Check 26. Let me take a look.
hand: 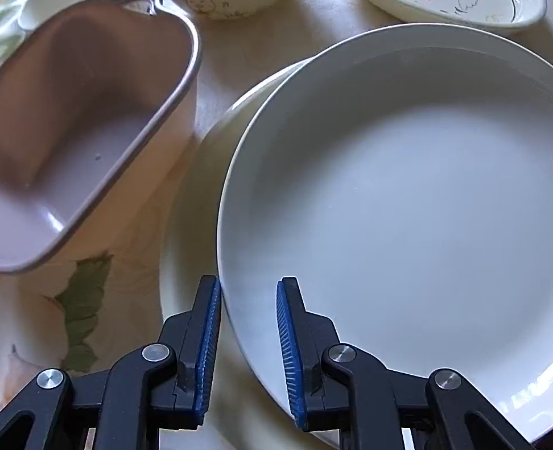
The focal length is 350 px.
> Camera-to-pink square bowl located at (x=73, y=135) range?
19.6 cm.
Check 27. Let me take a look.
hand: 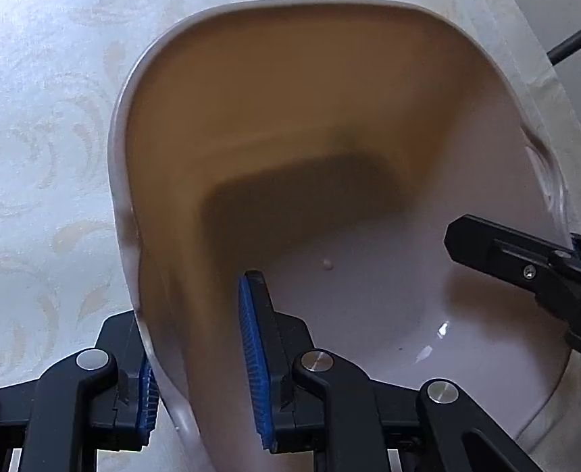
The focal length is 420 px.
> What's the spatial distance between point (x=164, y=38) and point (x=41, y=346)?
10.3 cm.
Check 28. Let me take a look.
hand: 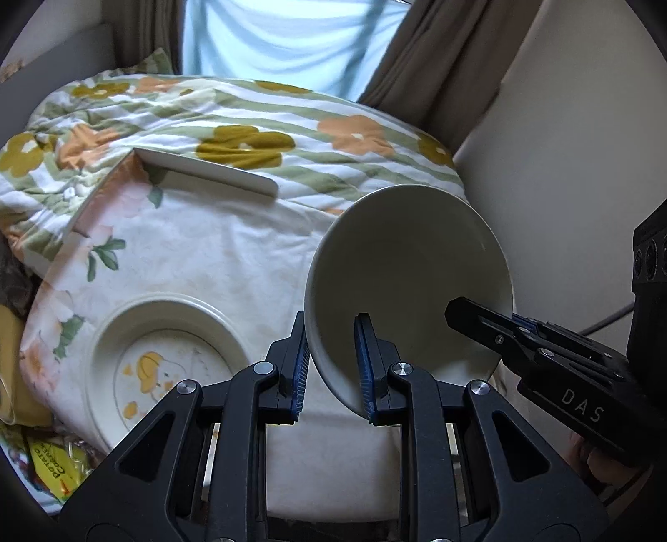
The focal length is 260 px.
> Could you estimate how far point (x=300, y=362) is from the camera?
8.3 cm.
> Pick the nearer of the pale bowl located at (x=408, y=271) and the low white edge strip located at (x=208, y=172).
The pale bowl.
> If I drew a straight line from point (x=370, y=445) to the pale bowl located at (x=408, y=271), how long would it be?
19.7 cm.
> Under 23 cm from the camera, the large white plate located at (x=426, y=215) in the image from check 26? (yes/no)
Yes.
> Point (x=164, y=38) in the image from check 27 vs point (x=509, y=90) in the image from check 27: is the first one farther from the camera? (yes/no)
No.
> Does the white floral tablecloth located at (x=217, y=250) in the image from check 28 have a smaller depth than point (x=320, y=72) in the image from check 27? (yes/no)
No.
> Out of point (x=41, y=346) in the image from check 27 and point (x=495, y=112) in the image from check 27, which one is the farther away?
Point (x=495, y=112) in the image from check 27.
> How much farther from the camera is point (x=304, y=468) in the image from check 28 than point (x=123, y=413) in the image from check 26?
12.6 cm.
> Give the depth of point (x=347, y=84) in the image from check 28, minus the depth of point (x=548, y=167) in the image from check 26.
104.4 cm.
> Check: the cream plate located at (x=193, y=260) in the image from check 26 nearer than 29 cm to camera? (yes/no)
Yes.
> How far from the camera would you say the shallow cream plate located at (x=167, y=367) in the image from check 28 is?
18.4 cm.
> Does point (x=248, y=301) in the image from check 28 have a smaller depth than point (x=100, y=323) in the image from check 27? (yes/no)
No.
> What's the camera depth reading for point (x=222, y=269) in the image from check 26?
11.6 cm.
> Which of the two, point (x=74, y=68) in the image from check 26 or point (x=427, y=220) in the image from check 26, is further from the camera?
Point (x=74, y=68) in the image from check 26.
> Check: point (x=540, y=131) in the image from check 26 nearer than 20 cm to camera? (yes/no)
Yes.
